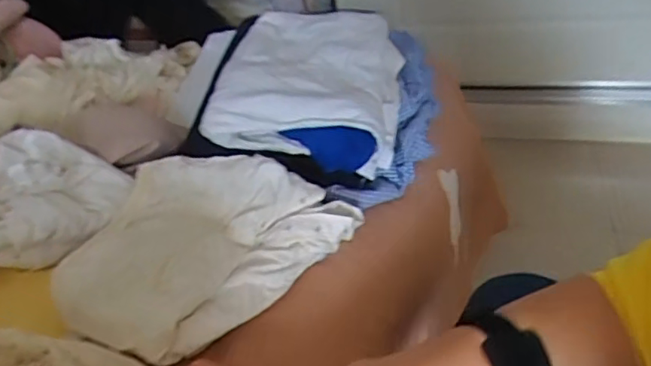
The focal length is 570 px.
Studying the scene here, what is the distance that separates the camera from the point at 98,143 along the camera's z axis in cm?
53.3

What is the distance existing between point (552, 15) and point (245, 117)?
98.3cm

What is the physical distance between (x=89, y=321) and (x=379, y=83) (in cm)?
35.9

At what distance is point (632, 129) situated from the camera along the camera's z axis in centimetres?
138.7

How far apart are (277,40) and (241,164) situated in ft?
0.70

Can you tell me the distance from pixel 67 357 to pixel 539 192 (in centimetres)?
133.3

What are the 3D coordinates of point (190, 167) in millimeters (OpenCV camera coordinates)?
(-122, -14, 513)

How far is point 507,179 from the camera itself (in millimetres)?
1452

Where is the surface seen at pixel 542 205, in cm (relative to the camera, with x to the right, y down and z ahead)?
(56.6, 5.8, 150.2)

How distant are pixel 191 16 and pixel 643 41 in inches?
41.66

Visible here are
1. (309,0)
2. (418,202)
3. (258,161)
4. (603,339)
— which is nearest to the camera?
(603,339)

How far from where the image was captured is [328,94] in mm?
528

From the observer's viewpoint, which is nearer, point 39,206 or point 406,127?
point 39,206

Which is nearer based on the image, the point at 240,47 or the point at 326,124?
the point at 326,124

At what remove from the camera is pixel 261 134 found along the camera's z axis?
1.714 ft

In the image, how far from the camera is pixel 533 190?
58.01 inches

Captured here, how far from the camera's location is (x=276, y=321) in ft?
1.35

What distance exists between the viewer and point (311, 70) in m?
0.58

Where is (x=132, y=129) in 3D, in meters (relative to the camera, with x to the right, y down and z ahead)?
(-0.190, -0.052, 0.559)

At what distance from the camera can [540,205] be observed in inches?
59.11

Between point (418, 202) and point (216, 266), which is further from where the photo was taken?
point (418, 202)

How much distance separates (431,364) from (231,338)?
13.8 cm

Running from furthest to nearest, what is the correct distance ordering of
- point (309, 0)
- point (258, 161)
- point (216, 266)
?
1. point (309, 0)
2. point (258, 161)
3. point (216, 266)
